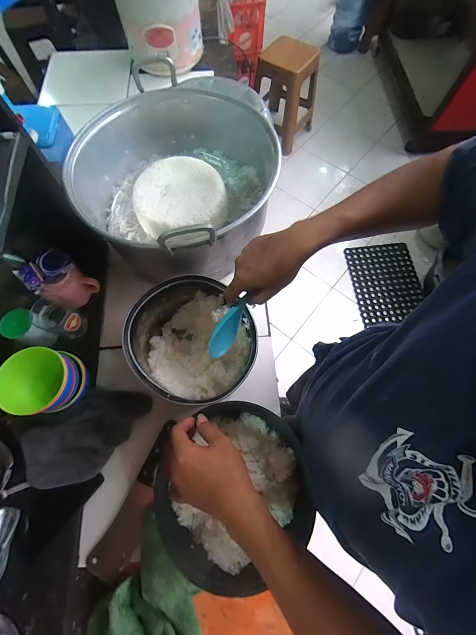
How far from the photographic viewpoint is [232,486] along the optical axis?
290 mm

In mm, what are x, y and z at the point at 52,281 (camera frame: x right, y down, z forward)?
(-379, -74, 552)

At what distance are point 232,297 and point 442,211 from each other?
0.268m

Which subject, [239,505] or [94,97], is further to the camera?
[94,97]

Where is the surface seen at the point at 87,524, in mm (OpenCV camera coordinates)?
(-282, 389, 506)

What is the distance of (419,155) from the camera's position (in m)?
2.168

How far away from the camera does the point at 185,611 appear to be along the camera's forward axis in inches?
17.51

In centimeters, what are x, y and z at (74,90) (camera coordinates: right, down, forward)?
(-62.2, -86.2, 102.4)

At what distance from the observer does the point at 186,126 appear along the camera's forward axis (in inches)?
26.53

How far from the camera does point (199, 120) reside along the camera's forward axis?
658 millimetres

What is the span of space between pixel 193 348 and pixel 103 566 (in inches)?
16.56

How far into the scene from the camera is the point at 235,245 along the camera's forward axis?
0.543 metres

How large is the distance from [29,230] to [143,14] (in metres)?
0.795

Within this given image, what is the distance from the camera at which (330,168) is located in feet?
6.736

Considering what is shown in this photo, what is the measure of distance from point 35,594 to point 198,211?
761 millimetres

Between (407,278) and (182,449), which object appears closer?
(182,449)

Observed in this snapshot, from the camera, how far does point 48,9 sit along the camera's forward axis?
3.249 feet

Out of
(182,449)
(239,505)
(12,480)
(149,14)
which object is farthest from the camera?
(149,14)

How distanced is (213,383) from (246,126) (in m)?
0.603

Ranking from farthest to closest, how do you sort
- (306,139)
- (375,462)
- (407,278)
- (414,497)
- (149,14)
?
(306,139) → (149,14) → (407,278) → (375,462) → (414,497)

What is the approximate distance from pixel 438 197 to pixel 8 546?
33.14 inches

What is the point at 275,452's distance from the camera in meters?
0.456
